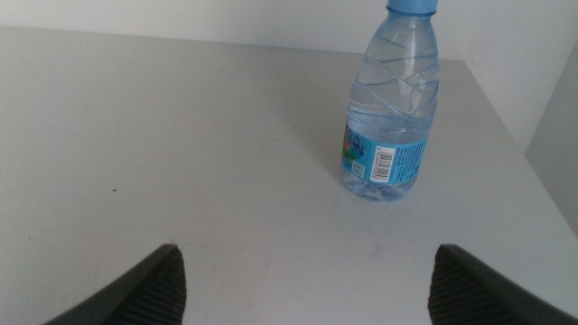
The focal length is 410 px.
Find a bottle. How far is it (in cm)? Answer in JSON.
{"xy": [394, 88], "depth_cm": 27.7}
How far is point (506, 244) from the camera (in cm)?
30.7
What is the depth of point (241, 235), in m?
0.305
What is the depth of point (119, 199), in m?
0.333
